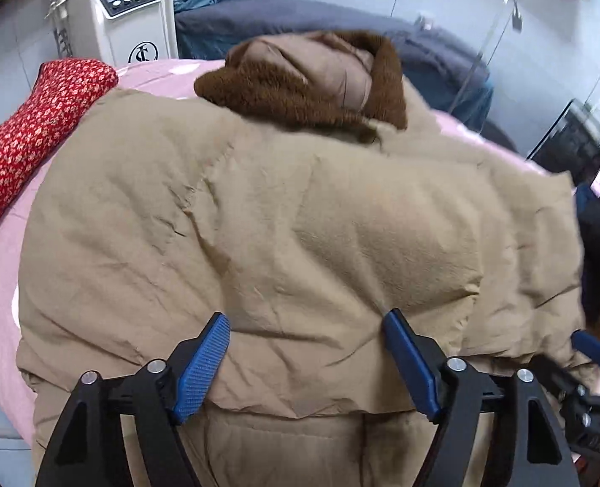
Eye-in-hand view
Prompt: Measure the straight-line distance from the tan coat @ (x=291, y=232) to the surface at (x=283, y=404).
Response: 0.084 m

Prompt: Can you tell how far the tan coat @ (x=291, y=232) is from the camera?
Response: 0.120 m.

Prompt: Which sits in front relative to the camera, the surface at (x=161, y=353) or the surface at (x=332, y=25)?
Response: The surface at (x=161, y=353) is nearer.

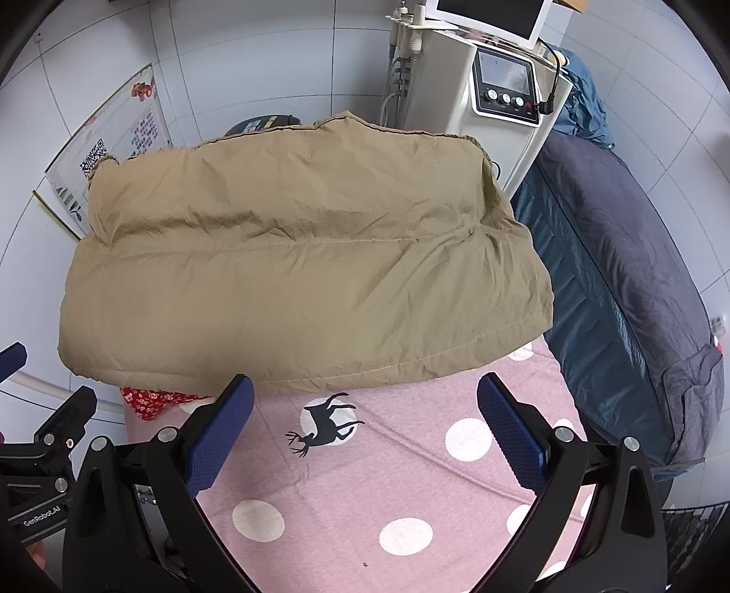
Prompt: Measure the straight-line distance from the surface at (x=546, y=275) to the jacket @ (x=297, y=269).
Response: 0.252 m

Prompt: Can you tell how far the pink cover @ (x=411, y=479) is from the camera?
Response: 0.288 m.

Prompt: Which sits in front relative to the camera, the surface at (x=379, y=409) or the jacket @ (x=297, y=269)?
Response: The jacket @ (x=297, y=269) is nearer.

